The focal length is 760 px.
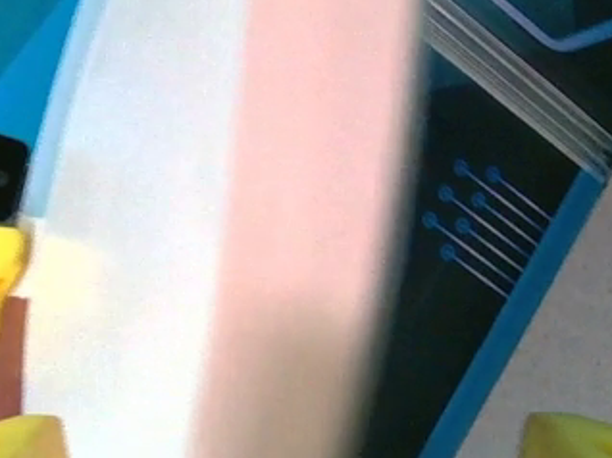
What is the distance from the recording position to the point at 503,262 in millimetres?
906

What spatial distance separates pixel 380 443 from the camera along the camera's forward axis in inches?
33.70

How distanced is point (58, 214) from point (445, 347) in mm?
701

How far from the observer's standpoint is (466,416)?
836 millimetres

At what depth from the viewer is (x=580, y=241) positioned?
840mm

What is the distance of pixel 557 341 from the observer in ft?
2.532

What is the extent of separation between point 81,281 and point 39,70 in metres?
0.611

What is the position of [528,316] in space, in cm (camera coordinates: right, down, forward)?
(24.5, 9.6, 84.9)

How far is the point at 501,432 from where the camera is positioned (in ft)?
2.497

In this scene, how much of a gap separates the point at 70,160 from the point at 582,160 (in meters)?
0.808

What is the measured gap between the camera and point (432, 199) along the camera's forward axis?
0.875 meters

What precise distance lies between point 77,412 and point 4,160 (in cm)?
21.8

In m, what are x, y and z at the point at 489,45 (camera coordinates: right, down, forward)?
(0.213, -0.214, 0.867)

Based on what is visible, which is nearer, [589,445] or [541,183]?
[589,445]

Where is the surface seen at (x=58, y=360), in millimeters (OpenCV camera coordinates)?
(-65, 34, 198)

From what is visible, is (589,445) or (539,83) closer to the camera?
(589,445)

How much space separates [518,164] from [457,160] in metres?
0.084

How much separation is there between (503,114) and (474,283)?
205 mm

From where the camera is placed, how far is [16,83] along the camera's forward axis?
28.79 inches

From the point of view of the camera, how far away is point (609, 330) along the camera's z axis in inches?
28.22
